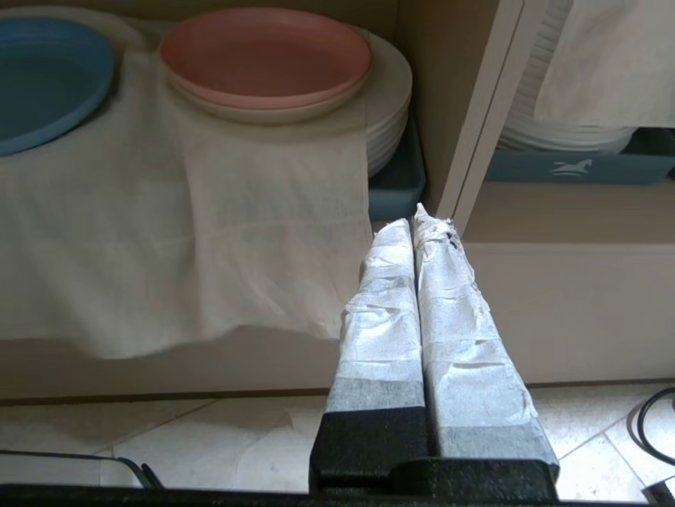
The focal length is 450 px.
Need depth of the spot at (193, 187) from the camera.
0.375 m.
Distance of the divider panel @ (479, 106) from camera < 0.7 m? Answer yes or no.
Yes.
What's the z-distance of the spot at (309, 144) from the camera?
0.366 m.
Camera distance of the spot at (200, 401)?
0.736 m.
